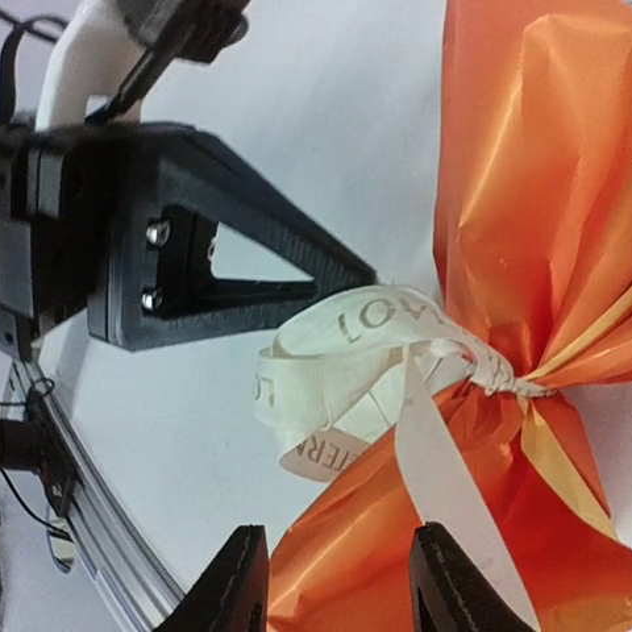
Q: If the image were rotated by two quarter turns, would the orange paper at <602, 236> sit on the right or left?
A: left
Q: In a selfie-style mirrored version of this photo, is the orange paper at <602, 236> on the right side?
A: no
